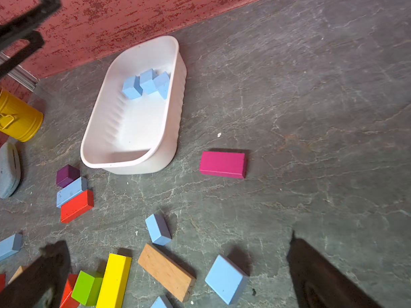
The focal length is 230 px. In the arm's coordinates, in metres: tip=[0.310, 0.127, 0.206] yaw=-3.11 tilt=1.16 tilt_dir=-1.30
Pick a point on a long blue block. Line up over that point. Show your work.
Long blue block: pixel (72, 191)
Where the gripper would land: (265, 286)
Offset right in the picture ≈ -0.309 m
Offset up in the picture ≈ 0.139 m
Picture right, in the arm's axes = (cos(yaw), sin(yaw)) = (cos(-3.11), sin(-3.11)) = (-1.000, -0.032)
Picture up, in the arm's axes = (-sin(yaw), cos(yaw)) = (0.032, -1.000)
Move = offset right · picture right + offset up · picture up = -0.309 · (-1.000, -0.032) + 0.139 · (0.032, -1.000) = (0.313, -0.129) m
Goal = tip + move = (0.310, 0.127) + (0.313, -0.129) = (0.623, -0.002) m
Distance to move = √(0.313² + (-0.129)²) = 0.339 m
Lined up to begin with (within 0.02 m)? 0.339 ≥ 0.02, so no
